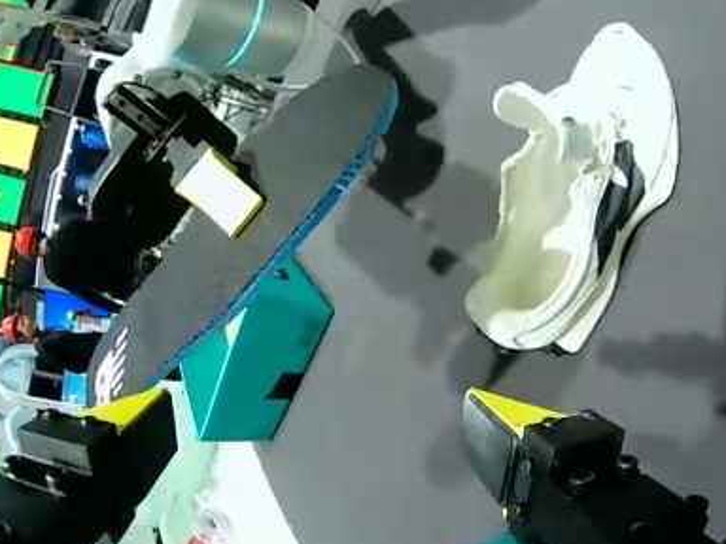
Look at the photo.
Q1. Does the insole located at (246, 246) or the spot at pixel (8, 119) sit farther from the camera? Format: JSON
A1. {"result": "spot at pixel (8, 119)"}

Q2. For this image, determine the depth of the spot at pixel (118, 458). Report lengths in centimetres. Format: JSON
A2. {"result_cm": 6.5}

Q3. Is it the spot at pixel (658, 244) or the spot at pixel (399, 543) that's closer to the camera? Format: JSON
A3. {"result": "spot at pixel (658, 244)"}

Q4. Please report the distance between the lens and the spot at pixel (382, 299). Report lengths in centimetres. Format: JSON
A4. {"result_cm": 52.2}

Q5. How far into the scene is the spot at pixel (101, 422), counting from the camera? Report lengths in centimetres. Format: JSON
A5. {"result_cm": 6.6}

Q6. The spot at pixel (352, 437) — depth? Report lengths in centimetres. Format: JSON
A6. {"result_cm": 51.7}

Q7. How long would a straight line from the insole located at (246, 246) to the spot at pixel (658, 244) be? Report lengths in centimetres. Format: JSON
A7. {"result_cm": 31.1}

